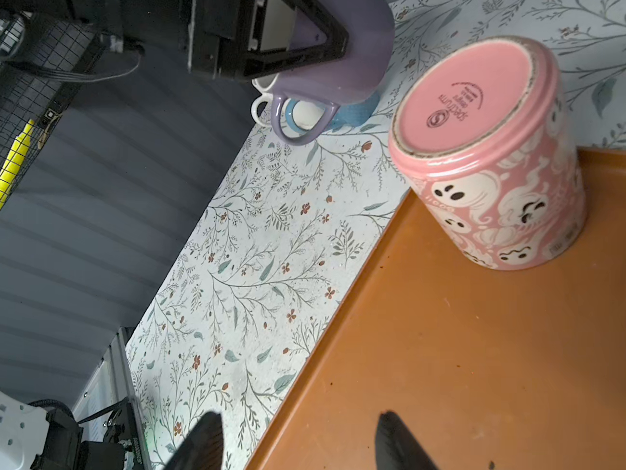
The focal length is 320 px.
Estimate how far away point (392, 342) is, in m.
0.266
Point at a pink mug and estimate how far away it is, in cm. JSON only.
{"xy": [481, 145], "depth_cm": 15.1}
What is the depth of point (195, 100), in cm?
65.8
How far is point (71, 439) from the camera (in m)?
0.394
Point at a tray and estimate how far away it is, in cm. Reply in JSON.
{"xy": [591, 372], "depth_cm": 18.0}
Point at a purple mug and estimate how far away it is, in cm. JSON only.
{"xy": [337, 83], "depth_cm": 24.3}
